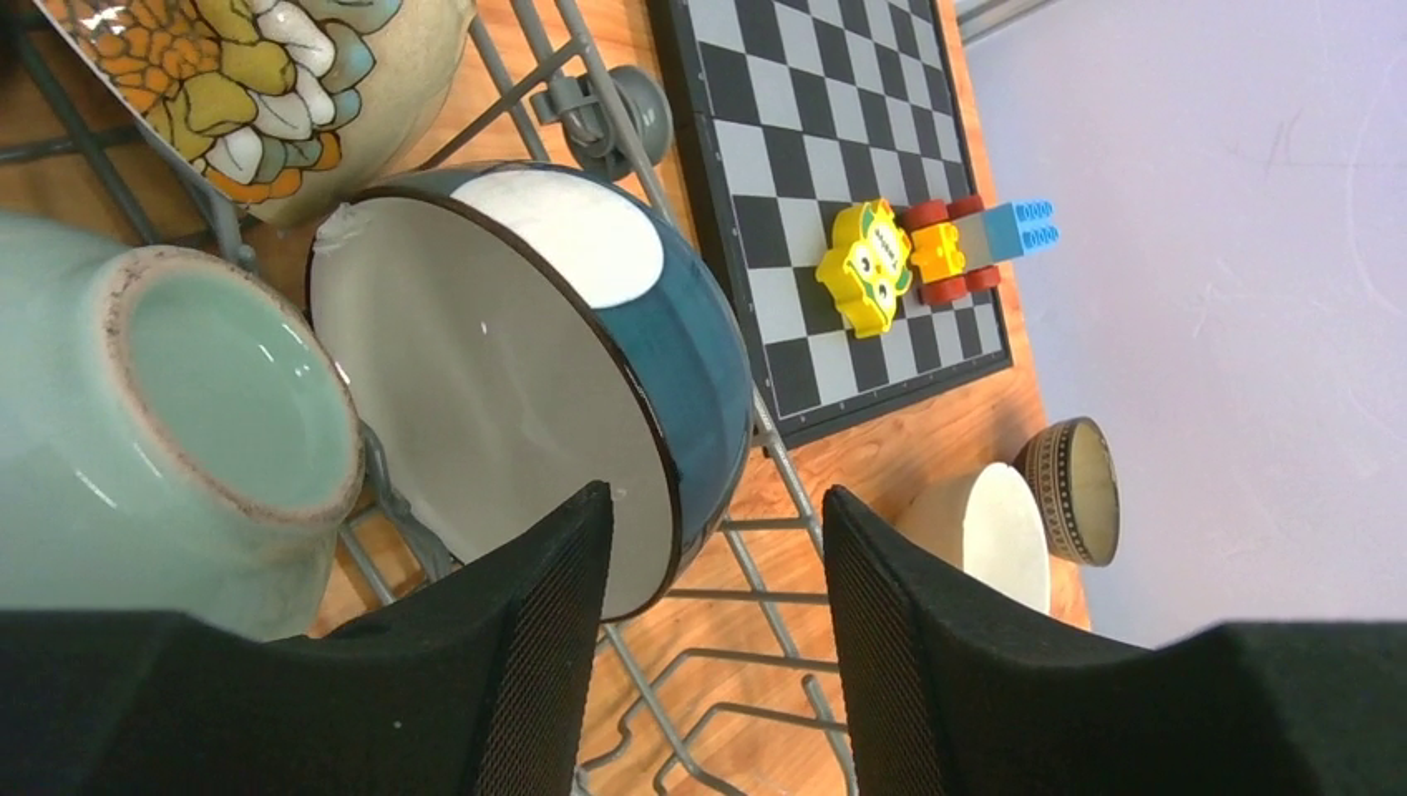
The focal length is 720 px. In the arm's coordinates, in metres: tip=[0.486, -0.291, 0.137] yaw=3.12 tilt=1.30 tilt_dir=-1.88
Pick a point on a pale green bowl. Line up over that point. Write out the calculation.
Pale green bowl: pixel (183, 413)
Where the gripper would land: (709, 494)
Gap right in the image ≈ -0.089 m
Gap up in the image ≈ 0.001 m
Image right, in the arm's axes = (cos(yaw), sin(yaw)) = (cos(3.12), sin(3.12)) = (-1.000, 0.022)
Image up, in the arm's axes = (-sin(yaw), cos(yaw)) = (-0.022, -1.000)
Move = gap right × image right + gap up × image up = -0.089 × (-1.000, 0.022) + 0.001 × (-0.022, -1.000) = (0.089, -0.003) m
Goal = tip + move = (0.486, -0.291) + (0.089, -0.003) = (0.575, -0.294) m
Distance to move = √(0.089² + (-0.003)²) = 0.089 m
Lined up already (within 0.02 m)? 0.089 ≥ 0.02, so no
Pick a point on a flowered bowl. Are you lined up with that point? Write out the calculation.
Flowered bowl: pixel (282, 82)
Where the gripper would land: (709, 494)
Gap right in the image ≈ -0.086 m
Gap up in the image ≈ 0.067 m
Image right, in the arm's axes = (cos(yaw), sin(yaw)) = (cos(3.12), sin(3.12)) = (-1.000, 0.022)
Image up, in the arm's axes = (-sin(yaw), cos(yaw)) = (-0.022, -1.000)
Move = gap right × image right + gap up × image up = -0.086 × (-1.000, 0.022) + 0.067 × (-0.022, -1.000) = (0.085, -0.069) m
Goal = tip + move = (0.486, -0.291) + (0.085, -0.069) = (0.571, -0.360) m
Distance to move = √(0.085² + (-0.069)²) = 0.109 m
Lined up (within 0.02 m)? 0.109 ≥ 0.02, so no
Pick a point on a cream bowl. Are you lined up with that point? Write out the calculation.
Cream bowl: pixel (994, 541)
Where the gripper would land: (709, 494)
Gap right in the image ≈ 0.323 m
Gap up in the image ≈ 0.027 m (measured parallel to the ground, though from here the point appears below the landing spot)
Image right, in the arm's axes = (cos(yaw), sin(yaw)) = (cos(3.12), sin(3.12)) = (-1.000, 0.022)
Image up, in the arm's axes = (-sin(yaw), cos(yaw)) = (-0.022, -1.000)
Move = gap right × image right + gap up × image up = 0.323 × (-1.000, 0.022) + 0.027 × (-0.022, -1.000) = (-0.324, -0.020) m
Goal = tip + move = (0.486, -0.291) + (-0.324, -0.020) = (0.162, -0.311) m
Distance to move = √((-0.324)² + (-0.020)²) = 0.325 m
Lined up (within 0.02 m)? 0.325 ≥ 0.02, so no
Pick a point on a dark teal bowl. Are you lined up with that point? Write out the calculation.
Dark teal bowl: pixel (704, 357)
Where the gripper would land: (709, 494)
Gap right in the image ≈ -0.010 m
Gap up in the image ≈ 0.026 m
Image right, in the arm's axes = (cos(yaw), sin(yaw)) = (cos(3.12), sin(3.12)) = (-1.000, 0.022)
Image up, in the arm's axes = (-sin(yaw), cos(yaw)) = (-0.022, -1.000)
Move = gap right × image right + gap up × image up = -0.010 × (-1.000, 0.022) + 0.026 × (-0.022, -1.000) = (0.009, -0.026) m
Goal = tip + move = (0.486, -0.291) + (0.009, -0.026) = (0.495, -0.317) m
Distance to move = √(0.009² + (-0.026)²) = 0.028 m
Lined up (within 0.02 m)? 0.028 ≥ 0.02, so no
